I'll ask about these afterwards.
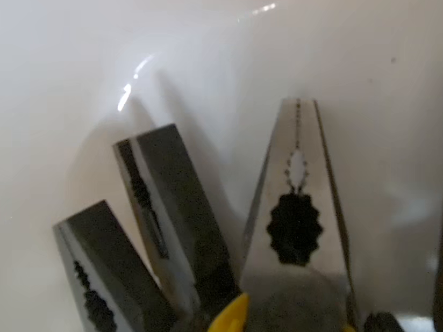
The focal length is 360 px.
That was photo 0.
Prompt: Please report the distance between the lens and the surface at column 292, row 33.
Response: 8.3 cm

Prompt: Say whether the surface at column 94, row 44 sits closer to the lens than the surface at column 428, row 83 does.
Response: No

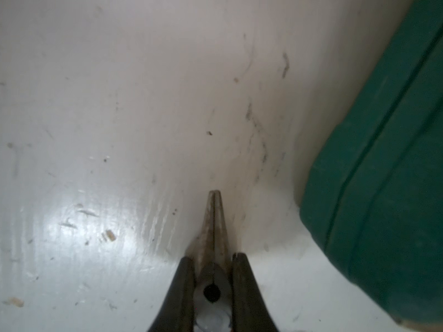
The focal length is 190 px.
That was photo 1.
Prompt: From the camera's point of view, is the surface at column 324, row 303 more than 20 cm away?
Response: No

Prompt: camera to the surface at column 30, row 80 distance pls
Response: 6.2 cm

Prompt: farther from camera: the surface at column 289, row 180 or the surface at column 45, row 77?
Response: The surface at column 289, row 180

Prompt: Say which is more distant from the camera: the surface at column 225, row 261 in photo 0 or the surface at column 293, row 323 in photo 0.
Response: The surface at column 225, row 261 in photo 0

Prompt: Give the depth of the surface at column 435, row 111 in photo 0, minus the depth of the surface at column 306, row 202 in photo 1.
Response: -2.4 cm

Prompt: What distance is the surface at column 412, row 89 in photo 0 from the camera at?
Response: 7.5 cm

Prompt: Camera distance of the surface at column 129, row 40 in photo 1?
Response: 6.7 cm

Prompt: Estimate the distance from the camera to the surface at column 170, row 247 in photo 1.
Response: 9.4 cm

